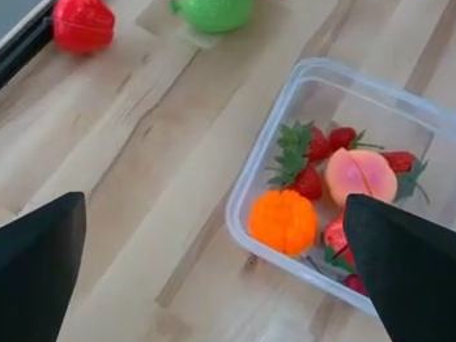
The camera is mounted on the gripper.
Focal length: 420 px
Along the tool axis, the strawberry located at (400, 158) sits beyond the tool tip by 0.23 meters.
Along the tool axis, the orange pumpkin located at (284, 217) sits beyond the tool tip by 0.18 meters.
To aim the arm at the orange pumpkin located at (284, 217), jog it 0.07 meters right and 0.11 meters down.
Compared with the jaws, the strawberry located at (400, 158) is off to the right.
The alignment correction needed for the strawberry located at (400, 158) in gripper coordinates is 0.17 meters right and 0.08 meters down.
